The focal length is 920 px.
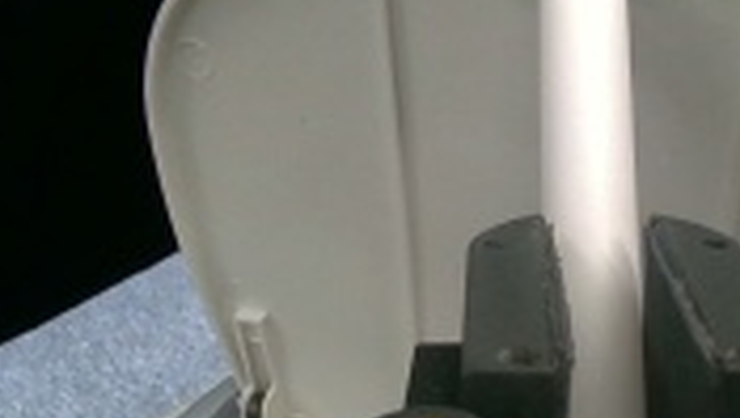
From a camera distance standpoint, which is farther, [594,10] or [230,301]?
[230,301]

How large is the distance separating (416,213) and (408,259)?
0.49 inches

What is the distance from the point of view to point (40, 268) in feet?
4.324

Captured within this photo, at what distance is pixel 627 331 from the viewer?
0.107 metres

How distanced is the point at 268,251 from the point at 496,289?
0.400ft

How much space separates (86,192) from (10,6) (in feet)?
0.898

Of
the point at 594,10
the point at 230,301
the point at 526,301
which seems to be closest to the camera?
the point at 526,301

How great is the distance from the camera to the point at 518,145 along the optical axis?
167 millimetres

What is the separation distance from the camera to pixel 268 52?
177 mm

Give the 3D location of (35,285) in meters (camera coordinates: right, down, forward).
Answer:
(-0.443, 0.105, 1.326)

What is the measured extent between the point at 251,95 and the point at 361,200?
0.097 ft

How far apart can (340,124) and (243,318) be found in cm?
6.3

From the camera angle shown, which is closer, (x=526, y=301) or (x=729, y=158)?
(x=526, y=301)

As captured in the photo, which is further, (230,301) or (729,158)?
(230,301)

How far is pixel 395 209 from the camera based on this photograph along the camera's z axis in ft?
0.615

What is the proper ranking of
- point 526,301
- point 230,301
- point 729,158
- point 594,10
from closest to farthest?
point 526,301, point 594,10, point 729,158, point 230,301

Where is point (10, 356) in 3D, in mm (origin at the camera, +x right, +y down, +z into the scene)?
(-578, 244, 1606)

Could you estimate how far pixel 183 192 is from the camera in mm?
205

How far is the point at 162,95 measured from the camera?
0.628ft

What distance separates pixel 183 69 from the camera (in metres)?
0.187

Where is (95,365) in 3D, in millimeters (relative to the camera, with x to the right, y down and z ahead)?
(-437, 256, 1572)

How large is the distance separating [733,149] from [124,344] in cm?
153.9

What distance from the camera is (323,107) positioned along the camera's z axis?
0.588 feet
